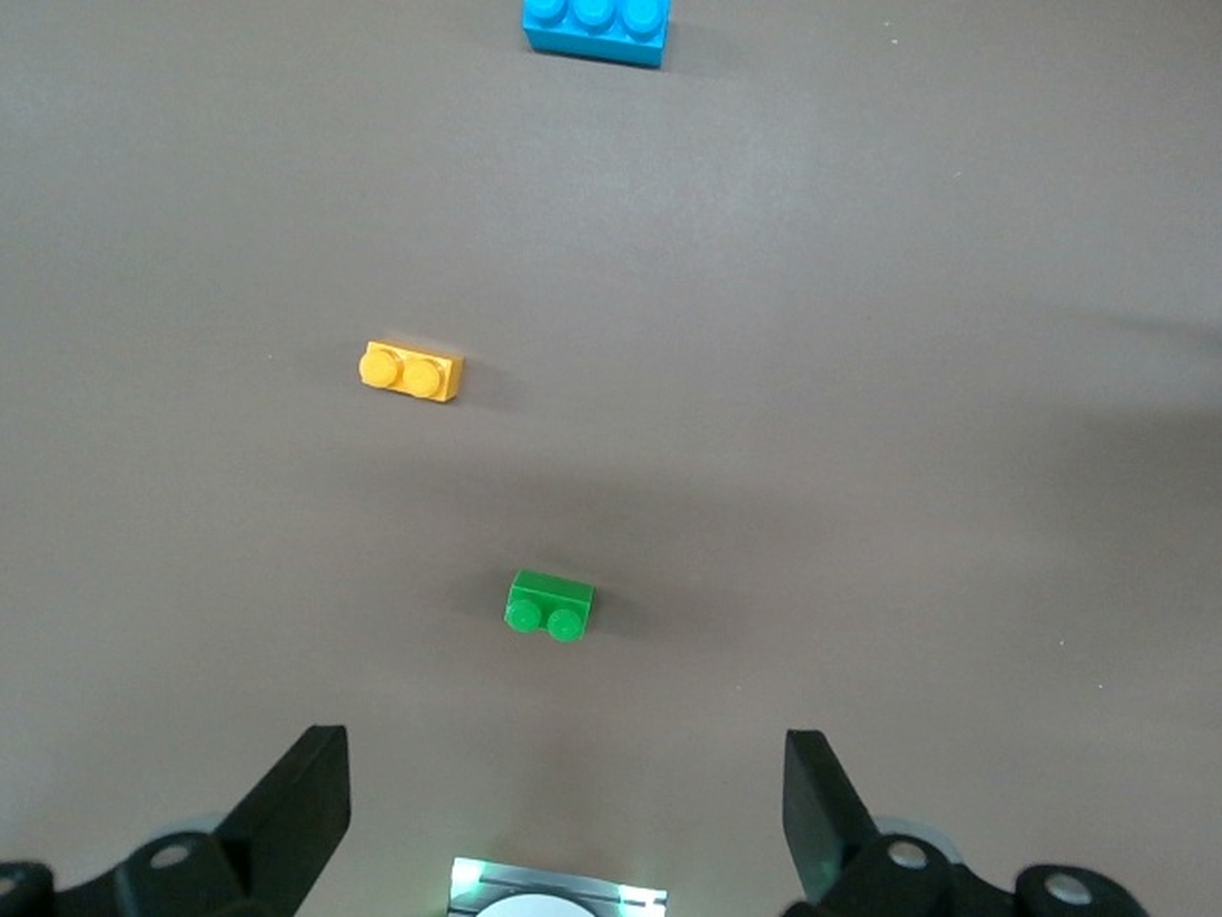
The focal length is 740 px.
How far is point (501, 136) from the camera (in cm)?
53.2
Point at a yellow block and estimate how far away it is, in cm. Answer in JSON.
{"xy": [413, 369], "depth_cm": 52.6}
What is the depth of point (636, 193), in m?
0.538
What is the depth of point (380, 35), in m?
0.519
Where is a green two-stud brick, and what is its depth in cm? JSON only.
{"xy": [550, 608], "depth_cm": 56.4}
